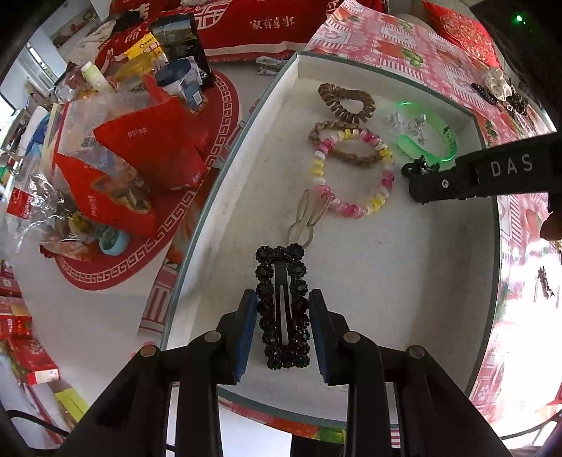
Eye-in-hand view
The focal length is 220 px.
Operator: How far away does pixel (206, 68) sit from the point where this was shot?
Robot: 406 mm
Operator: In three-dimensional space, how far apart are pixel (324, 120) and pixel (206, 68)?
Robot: 481 mm
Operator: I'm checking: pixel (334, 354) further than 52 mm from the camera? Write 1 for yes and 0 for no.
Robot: 1
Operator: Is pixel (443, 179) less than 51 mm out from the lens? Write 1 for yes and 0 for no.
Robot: 0
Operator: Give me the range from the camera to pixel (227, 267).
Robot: 145 mm
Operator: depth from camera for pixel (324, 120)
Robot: 170 mm
